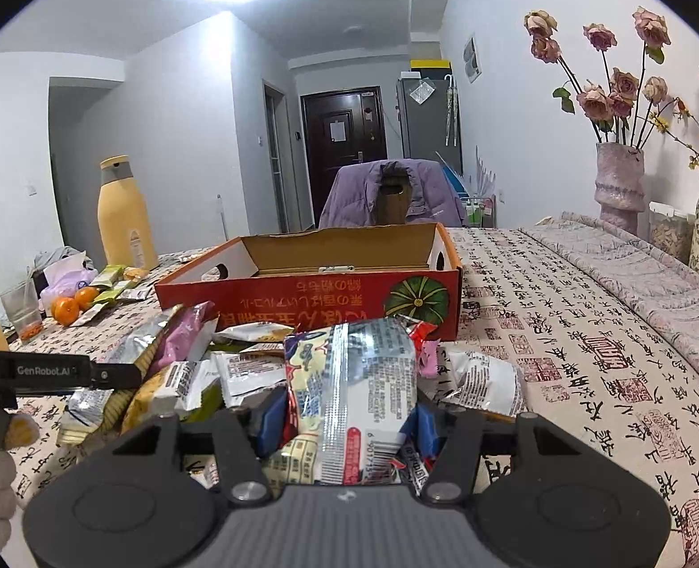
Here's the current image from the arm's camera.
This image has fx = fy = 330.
Q: is pixel (176, 536) more distant from the lens than pixel (181, 175)
True or false?
A: false
Q: The silver-white packet at pixel (365, 390) — depth? Answer in meters.
A: 0.12
Q: depth of pixel (96, 173)
Answer in meters.
A: 2.78
Q: Is pixel (287, 166) less than 3 meters from the camera? True or false?
A: false
Q: In this picture, how far from the camera is pixel (107, 106)? Answer in meters.
A: 2.52
Q: Which of pixel (568, 496) or pixel (235, 224) is the shorter distance from the camera?
A: pixel (568, 496)
